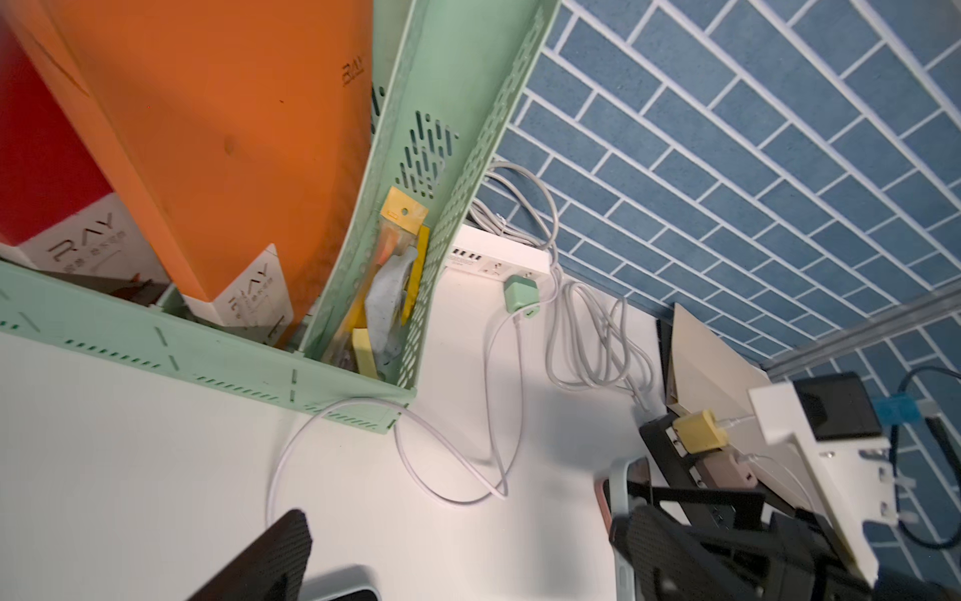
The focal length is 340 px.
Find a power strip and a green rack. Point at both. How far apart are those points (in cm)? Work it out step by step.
Power strip: at (485, 255), depth: about 42.4 cm
Green rack: at (468, 46), depth: about 29.7 cm
Difference across the image: about 15.2 cm
Depth difference = 42.4 - 29.7 = 12.7 cm
Distance = sqrt(difference across the image^2 + depth difference^2) = sqrt(15.2^2 + 12.7^2) = 19.8 cm
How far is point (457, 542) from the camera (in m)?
0.29
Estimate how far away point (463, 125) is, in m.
0.35
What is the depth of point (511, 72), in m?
0.29
